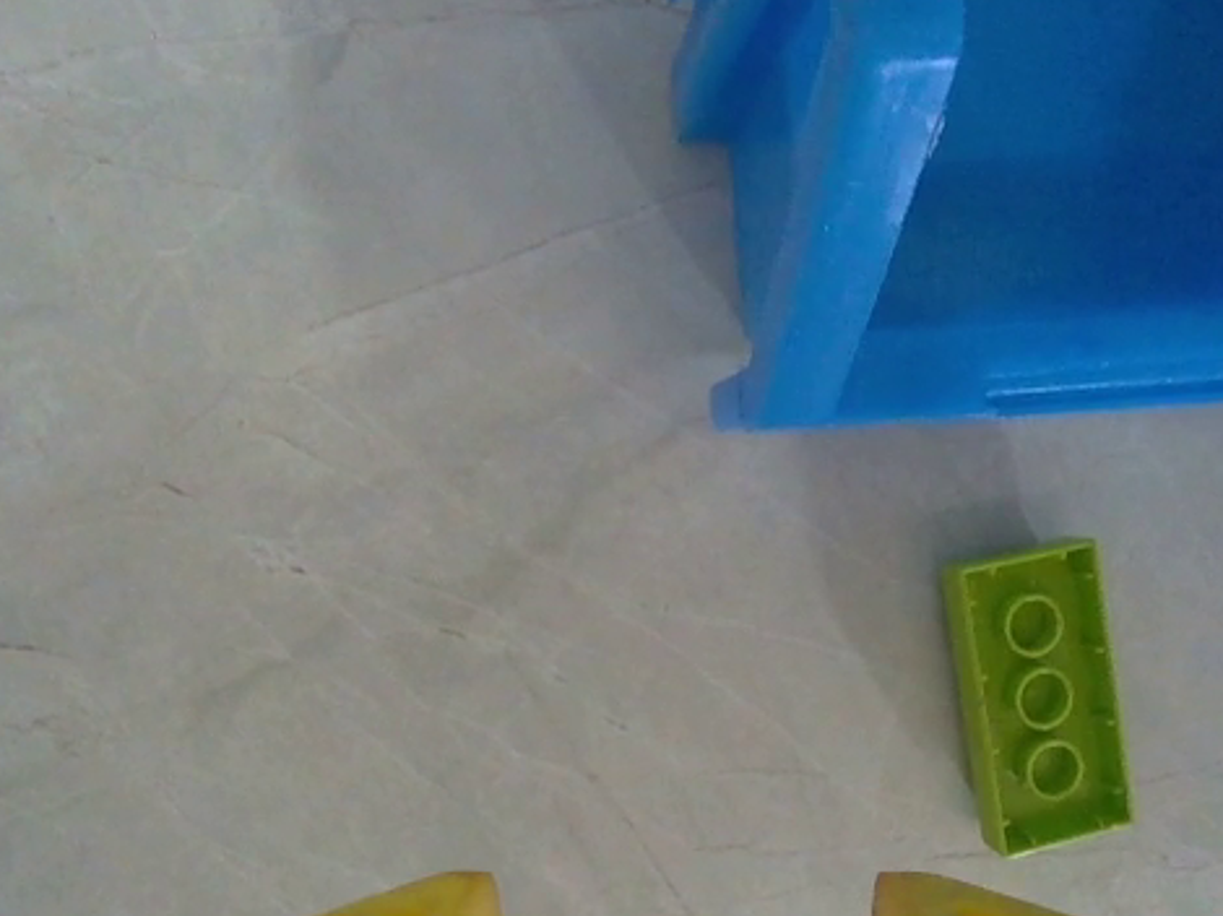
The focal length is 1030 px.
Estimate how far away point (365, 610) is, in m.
0.20
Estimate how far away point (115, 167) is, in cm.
19.0
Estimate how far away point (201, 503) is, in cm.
19.7
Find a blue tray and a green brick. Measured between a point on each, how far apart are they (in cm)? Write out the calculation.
Blue tray: pixel (1065, 162), depth ≈ 21.9 cm
Green brick: pixel (1023, 615), depth ≈ 21.8 cm
Difference in the image plane ≈ 9.8 cm
Depth difference = 21.9 − 21.8 = 0.1 cm
Straight-line distance = √(difference in the image plane² + depth difference²) = √(9.8² + 0.1²) = 9.8 cm
